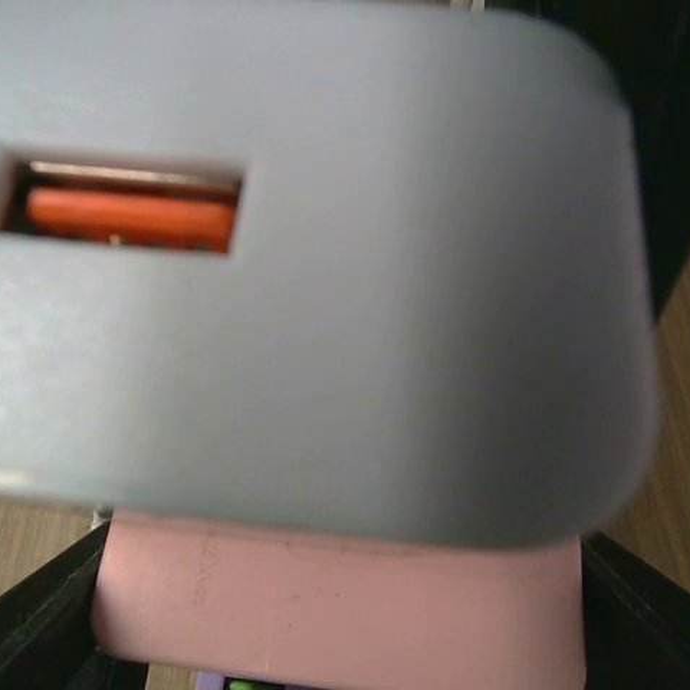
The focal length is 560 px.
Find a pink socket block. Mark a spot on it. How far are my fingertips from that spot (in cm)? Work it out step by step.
Where the fingertips would meet: pixel (340, 540), depth ≈ 9.6 cm
Pink socket block: pixel (335, 604), depth ≈ 7.1 cm
Forward = object depth - fingertip depth = 7.1 - 9.6 = -2.5 cm
Right of the fingertips ≈ -0.1 cm
Down from the fingertips ≈ 0.0 cm
Total distance = √(forward² + right² + down²) = √((-2.5)² + (-0.1)² + 0.0²) = 2.5 cm
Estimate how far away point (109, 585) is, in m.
0.073
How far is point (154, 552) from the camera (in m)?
0.074
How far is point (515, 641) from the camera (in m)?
0.070
